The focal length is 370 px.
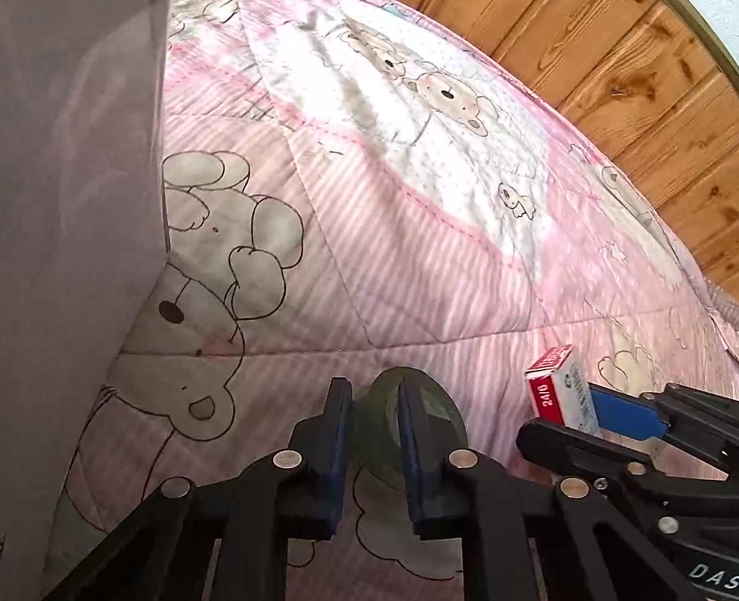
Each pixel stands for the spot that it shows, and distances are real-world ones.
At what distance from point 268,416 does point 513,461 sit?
4.28 inches

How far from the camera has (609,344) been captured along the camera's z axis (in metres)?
0.214

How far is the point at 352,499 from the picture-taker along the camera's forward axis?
11.6cm

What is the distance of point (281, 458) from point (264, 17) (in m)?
0.311

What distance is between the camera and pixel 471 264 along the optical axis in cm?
18.7

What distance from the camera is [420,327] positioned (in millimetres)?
157

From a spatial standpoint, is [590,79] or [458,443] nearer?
[458,443]

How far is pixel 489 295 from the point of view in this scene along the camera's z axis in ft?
0.600

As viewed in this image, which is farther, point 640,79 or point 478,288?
point 640,79

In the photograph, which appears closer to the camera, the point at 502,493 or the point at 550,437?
the point at 502,493

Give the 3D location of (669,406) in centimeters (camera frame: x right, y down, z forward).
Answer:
(13.4, 4.8, 11.9)

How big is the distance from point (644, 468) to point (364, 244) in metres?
0.145

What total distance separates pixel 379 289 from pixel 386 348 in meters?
0.027

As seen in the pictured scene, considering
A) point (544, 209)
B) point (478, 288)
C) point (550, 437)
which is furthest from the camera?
point (544, 209)

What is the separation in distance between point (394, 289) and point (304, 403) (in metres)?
0.064

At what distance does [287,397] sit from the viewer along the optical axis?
0.124 metres

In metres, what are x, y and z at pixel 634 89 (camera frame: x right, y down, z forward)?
(0.277, -0.219, 0.259)

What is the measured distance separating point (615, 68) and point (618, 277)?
0.221 m

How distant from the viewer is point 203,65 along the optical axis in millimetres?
176

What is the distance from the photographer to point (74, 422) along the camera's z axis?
3.12 inches

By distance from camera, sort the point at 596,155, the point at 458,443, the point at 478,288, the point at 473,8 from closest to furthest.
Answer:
1. the point at 458,443
2. the point at 478,288
3. the point at 473,8
4. the point at 596,155

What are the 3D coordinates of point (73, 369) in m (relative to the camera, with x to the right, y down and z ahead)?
(-0.078, 0.019, 0.072)

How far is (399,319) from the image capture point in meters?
0.155
